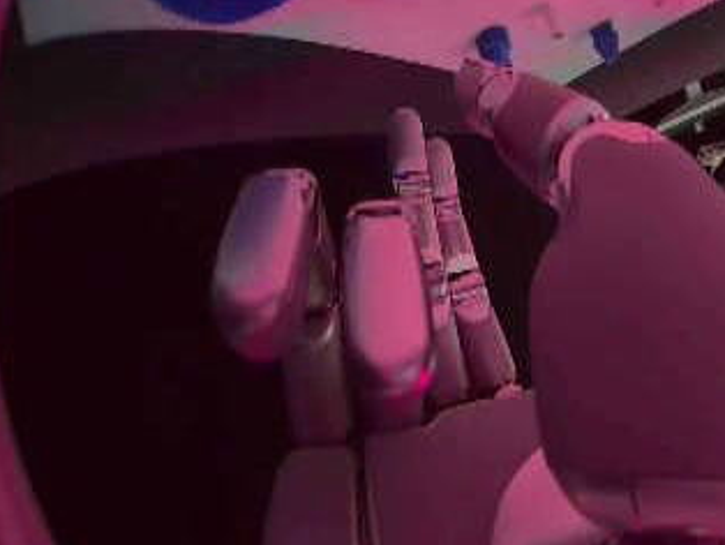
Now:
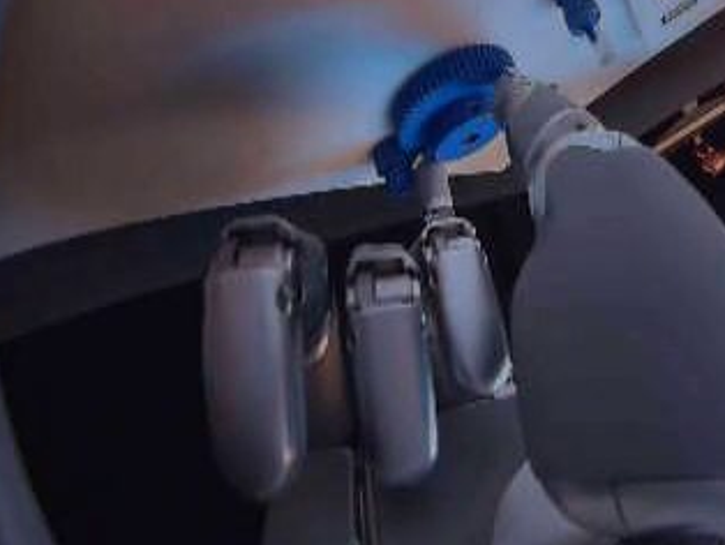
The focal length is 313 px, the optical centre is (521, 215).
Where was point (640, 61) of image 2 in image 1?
[672, 18]
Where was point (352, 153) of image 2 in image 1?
[464, 32]
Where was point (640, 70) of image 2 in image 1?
[670, 27]
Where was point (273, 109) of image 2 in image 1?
out of view
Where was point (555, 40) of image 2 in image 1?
out of view
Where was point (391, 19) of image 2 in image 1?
out of view
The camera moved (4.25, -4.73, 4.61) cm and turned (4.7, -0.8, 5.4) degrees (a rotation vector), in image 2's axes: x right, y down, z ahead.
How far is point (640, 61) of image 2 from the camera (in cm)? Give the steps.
In image 1: (672, 18)
Lens distortion: too large to triangulate
Estimated depth ≈ 22.1 cm
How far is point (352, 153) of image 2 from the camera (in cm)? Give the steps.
In image 1: (464, 32)
Lens distortion: too large to triangulate
Estimated depth ≈ 13.8 cm
